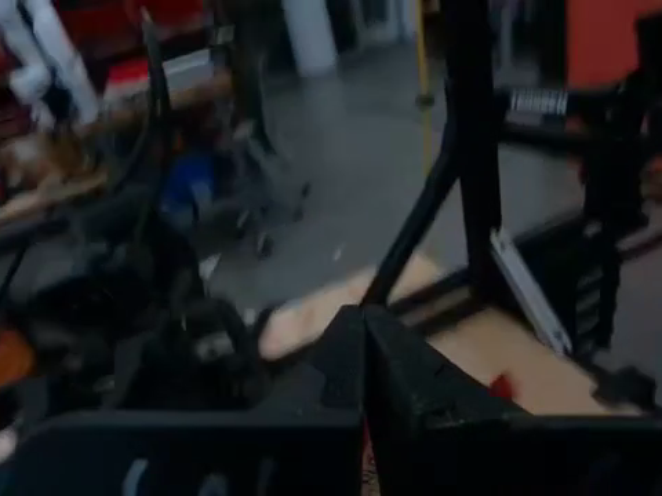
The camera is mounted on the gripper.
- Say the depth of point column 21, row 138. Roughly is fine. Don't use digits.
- two hundred forty-six centimetres
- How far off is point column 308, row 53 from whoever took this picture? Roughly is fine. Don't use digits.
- four hundred ninety-three centimetres
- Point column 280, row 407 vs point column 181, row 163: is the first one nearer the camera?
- yes
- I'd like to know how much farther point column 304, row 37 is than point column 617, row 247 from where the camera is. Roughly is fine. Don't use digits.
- four hundred twenty centimetres
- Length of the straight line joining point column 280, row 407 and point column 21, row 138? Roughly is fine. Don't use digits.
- three hundred two centimetres
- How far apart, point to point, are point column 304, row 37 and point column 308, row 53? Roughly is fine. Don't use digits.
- sixteen centimetres
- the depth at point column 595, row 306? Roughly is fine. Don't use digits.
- sixty-six centimetres
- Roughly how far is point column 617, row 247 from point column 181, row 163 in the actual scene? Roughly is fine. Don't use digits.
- two hundred thirty-seven centimetres
